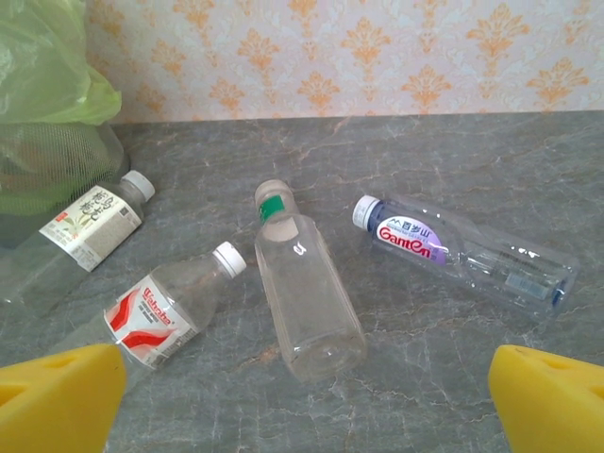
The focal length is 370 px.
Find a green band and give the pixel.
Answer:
(272, 208)

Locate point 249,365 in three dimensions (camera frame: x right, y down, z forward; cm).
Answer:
(-4.8, 12.2, 31.5)

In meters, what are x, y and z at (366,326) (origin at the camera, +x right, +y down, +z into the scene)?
(0.052, 0.088, 0.317)

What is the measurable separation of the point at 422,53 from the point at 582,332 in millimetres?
332

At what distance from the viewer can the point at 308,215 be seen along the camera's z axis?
41.2 cm

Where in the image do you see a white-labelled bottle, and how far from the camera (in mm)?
[91, 221], 405 mm

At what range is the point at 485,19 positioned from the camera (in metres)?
0.390

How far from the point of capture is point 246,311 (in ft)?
1.145

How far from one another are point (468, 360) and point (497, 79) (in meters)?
0.331

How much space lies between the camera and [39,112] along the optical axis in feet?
1.247

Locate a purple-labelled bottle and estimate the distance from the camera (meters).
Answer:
[462,250], 0.289 meters

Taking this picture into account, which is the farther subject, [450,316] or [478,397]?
[450,316]

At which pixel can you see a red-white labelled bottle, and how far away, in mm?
[156,317], 296 mm

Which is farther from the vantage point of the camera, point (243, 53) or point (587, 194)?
point (243, 53)

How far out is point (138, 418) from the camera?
304mm

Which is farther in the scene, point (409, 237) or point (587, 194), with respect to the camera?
point (587, 194)

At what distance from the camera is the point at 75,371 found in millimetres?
76

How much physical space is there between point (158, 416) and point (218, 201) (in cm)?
24.2

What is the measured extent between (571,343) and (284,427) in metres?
0.226

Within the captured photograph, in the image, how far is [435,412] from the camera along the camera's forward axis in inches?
10.41

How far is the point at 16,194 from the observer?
42.2cm
